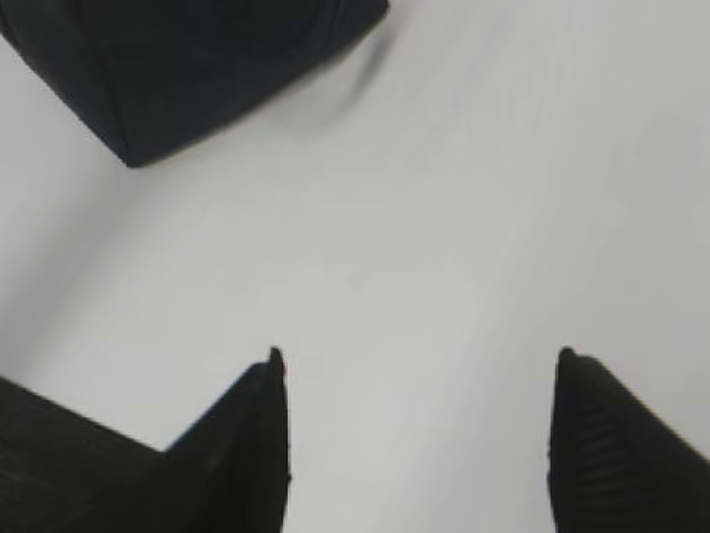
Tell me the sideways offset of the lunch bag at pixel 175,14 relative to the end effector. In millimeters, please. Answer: Left by 128 mm.
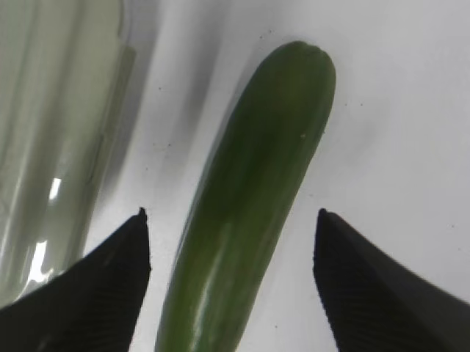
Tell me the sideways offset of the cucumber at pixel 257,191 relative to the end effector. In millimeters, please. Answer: Right by 10 mm.
